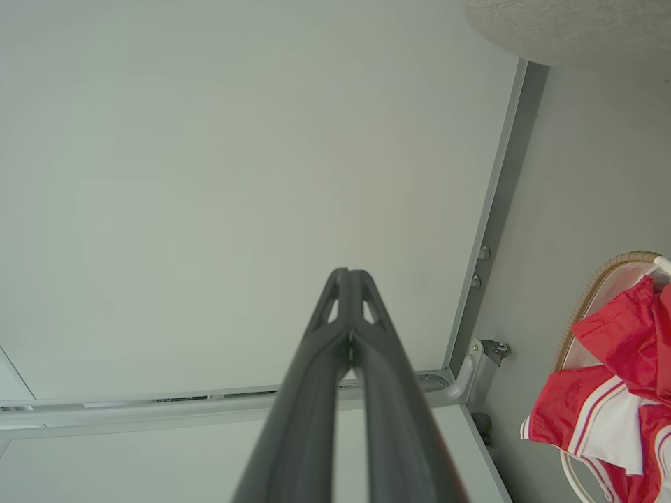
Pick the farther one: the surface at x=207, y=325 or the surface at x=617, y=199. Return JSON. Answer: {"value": "surface at x=207, y=325"}
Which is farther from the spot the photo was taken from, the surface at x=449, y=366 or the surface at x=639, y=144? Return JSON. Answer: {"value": "surface at x=449, y=366"}
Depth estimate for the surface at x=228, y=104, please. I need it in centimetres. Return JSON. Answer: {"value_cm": 66.5}
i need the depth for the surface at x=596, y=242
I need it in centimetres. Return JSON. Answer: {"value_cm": 58.8}
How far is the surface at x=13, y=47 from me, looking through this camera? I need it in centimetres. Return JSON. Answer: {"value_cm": 56.5}
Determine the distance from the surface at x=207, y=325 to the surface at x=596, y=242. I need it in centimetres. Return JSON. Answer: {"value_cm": 86.3}
